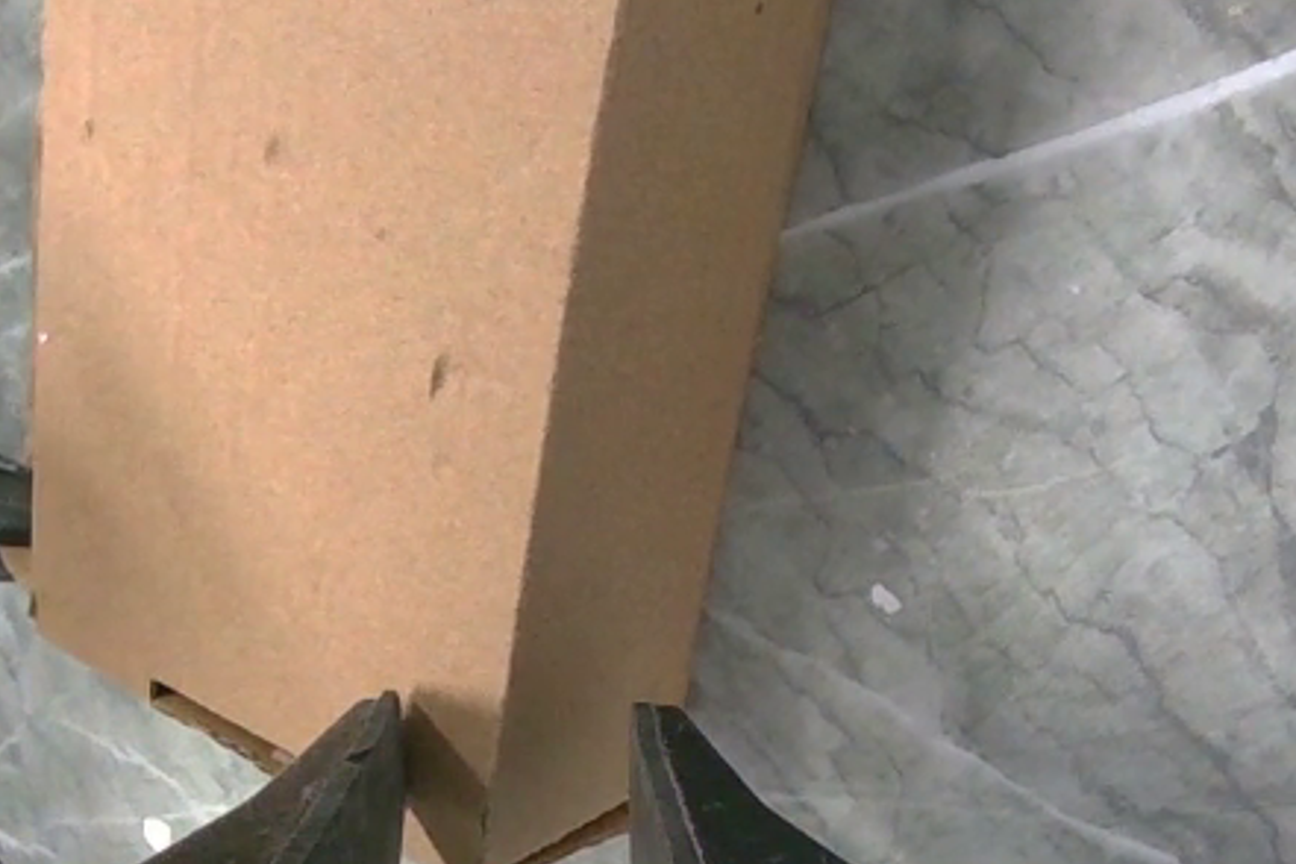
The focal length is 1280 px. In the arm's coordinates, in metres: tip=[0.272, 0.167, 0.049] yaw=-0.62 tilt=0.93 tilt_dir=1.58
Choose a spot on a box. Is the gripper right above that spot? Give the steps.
Box: at (424, 107)
Where the gripper would land: (523, 733)
Offset right in the image ≈ -0.004 m
Offset up in the image ≈ 0.069 m
Image right, in the arm's axes = (cos(yaw), sin(yaw)) = (cos(-0.62), sin(-0.62)) = (0.814, -0.581)
Image up, in the arm's axes = (-sin(yaw), cos(yaw)) = (0.581, 0.814)
Move = offset right × image right + offset up × image up = -0.004 × (0.814, -0.581) + 0.069 × (0.581, 0.814) = (0.037, 0.058) m
Target = tip + move = (0.272, 0.167) + (0.037, 0.058) = (0.309, 0.225) m
Length of the move = √(0.037² + 0.058²) = 0.069 m
Lined up (within 0.02 m)? 0.069 ≥ 0.02, so no
